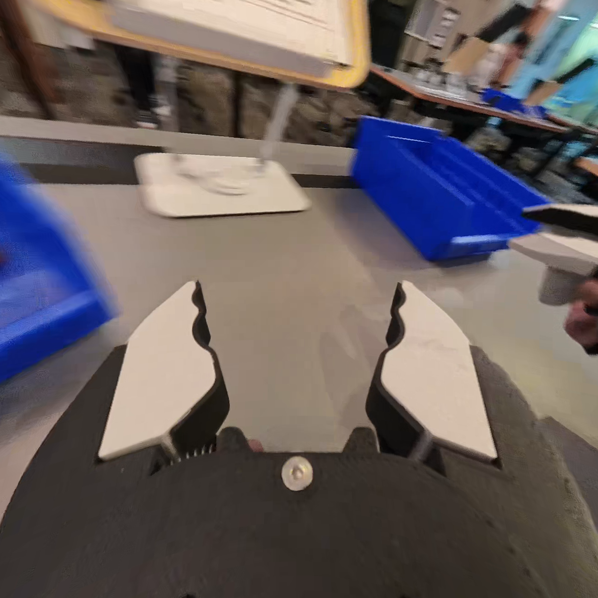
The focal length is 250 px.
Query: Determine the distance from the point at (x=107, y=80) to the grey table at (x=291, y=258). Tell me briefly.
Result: 329.8 centimeters or so.
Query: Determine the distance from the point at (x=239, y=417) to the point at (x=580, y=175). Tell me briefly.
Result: 647.9 centimeters or so.
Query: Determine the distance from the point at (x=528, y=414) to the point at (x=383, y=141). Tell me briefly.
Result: 46.6 centimeters or so.
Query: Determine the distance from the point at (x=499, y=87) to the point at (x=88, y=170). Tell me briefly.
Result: 391.6 centimeters or so.
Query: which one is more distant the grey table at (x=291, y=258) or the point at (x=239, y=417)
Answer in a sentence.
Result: The grey table at (x=291, y=258) is the farther one.
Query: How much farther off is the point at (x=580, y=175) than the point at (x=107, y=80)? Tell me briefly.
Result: Approximately 182.5 centimeters.
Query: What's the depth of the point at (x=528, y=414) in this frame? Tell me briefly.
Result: 6.3 centimeters or so.
